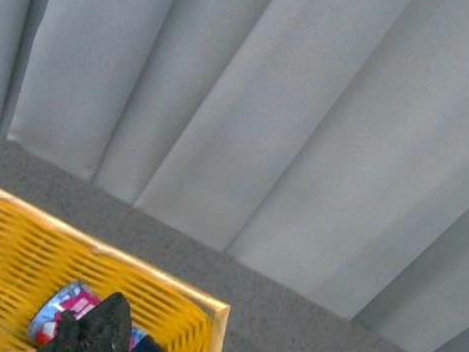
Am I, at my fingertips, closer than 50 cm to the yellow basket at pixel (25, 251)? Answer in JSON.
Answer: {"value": true}
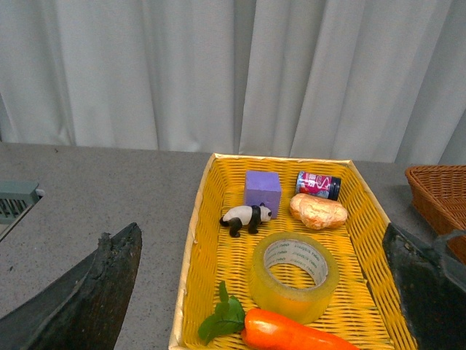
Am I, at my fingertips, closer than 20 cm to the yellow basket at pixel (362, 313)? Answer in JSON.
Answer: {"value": false}
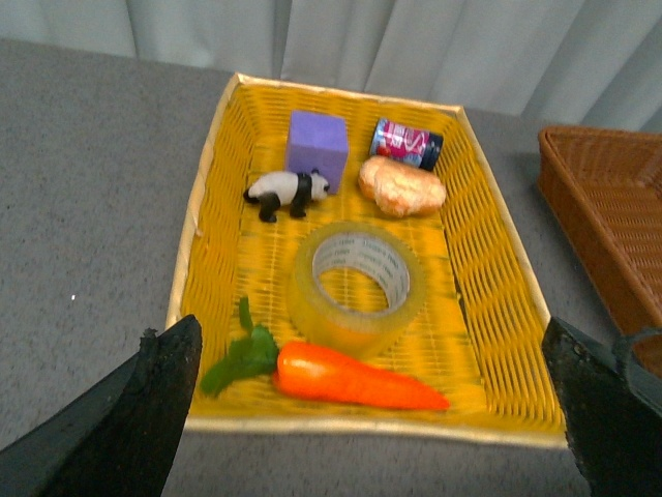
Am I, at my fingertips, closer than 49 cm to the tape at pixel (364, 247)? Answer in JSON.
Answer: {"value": true}
